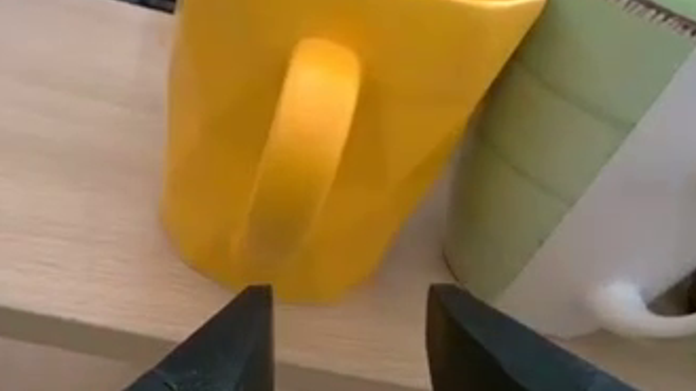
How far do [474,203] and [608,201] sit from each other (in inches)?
1.63

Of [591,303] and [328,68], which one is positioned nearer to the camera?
[328,68]

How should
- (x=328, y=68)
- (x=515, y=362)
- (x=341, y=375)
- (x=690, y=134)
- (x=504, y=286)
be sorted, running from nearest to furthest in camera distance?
(x=515, y=362), (x=328, y=68), (x=690, y=134), (x=341, y=375), (x=504, y=286)

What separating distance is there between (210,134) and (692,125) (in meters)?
0.11

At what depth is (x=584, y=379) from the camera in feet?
0.24

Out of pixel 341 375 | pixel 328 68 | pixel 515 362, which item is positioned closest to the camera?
pixel 515 362

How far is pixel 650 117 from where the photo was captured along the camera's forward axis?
0.16m

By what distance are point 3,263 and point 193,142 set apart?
6.0 cm

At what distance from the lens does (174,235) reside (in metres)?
0.19

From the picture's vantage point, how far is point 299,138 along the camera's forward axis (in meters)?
0.12

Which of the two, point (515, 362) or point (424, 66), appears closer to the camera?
point (515, 362)

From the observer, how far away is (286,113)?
124mm

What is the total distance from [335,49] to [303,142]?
0.93 inches

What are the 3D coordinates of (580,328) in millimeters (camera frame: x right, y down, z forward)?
(69, 40, 210)

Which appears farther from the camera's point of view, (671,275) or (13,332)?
(671,275)

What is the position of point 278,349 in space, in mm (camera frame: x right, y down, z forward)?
(-19, 41, 180)

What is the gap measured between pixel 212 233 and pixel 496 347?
0.11 metres

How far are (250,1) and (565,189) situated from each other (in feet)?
0.31

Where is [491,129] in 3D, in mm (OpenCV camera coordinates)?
(39, -18, 193)

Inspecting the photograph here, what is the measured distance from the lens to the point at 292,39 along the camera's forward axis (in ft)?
0.45

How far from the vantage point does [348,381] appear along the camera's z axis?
0.601 ft

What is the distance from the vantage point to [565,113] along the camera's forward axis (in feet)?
0.56

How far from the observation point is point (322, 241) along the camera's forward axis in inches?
6.84
